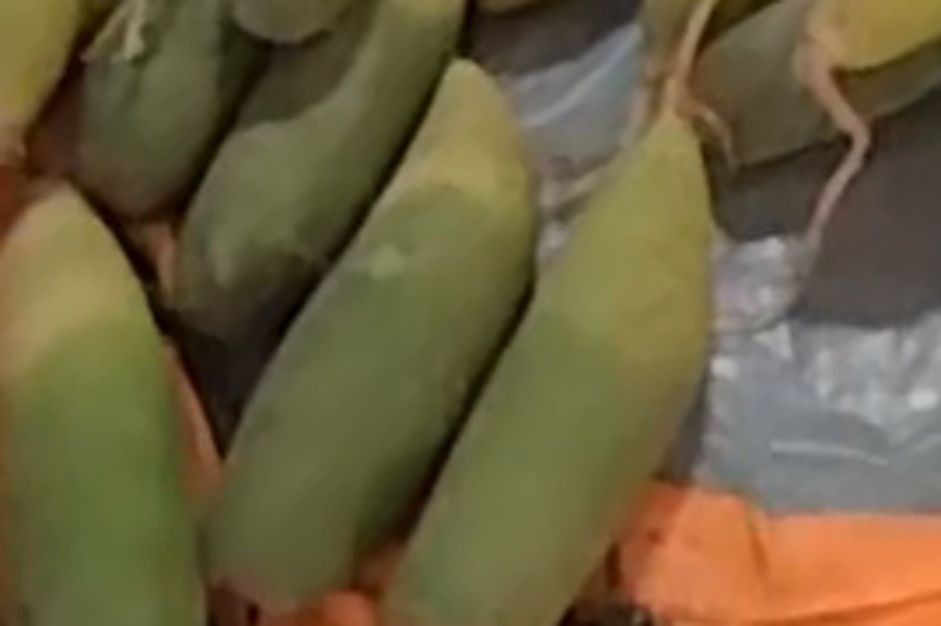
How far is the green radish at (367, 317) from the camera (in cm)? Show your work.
Edge pixels: (510, 104), (237, 597)
Real span: about 17.5 cm
Span in pixels = sqrt((510 - 237)^2 + (597 - 104)^2) = 564 px
Focal length: about 2380 px
Depth = focal length * real span / span in pixels = 2380 * 17.5 / 564 = 73.8 cm
